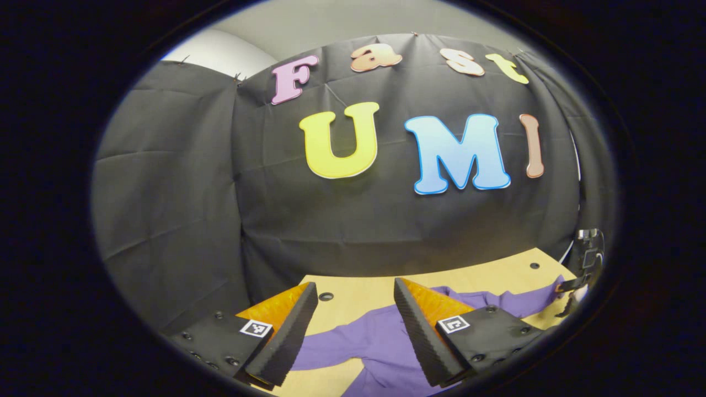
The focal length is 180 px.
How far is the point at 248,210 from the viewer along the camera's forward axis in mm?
938

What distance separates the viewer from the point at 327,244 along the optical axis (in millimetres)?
799

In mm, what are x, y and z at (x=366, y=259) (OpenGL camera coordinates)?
(60, -291, -744)

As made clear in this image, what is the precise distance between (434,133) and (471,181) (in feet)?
0.868

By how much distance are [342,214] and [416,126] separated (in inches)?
20.80

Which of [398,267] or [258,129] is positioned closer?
[398,267]

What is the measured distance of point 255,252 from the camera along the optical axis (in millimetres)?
952

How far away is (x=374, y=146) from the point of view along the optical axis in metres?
0.705

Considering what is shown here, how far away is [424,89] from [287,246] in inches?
43.96

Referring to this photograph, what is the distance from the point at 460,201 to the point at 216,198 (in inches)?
49.13

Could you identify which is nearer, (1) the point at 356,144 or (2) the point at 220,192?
(1) the point at 356,144

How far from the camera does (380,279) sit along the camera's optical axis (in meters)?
0.708

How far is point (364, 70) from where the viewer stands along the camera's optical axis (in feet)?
2.263

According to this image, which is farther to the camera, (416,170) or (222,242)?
(222,242)

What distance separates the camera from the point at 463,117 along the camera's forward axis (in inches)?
22.02

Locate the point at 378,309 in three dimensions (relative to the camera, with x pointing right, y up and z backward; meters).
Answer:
(0.088, -0.431, -0.513)

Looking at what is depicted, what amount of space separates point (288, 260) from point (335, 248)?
1.063 ft

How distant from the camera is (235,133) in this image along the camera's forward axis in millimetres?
906

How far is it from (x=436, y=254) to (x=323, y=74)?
120.2cm

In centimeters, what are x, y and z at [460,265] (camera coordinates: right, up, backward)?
(49.3, -32.8, -65.1)

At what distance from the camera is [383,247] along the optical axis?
0.716 m
